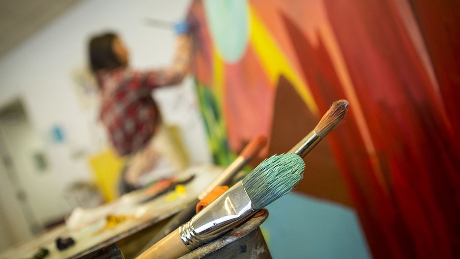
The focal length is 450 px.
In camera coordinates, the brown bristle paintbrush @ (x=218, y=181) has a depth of 54.5 centimeters.
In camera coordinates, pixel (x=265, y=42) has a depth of 71.9 centimeters.
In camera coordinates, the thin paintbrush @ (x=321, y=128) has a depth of 44.4 centimeters.
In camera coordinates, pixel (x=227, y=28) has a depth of 79.1 centimeters.
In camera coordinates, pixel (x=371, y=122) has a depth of 59.8 centimeters.
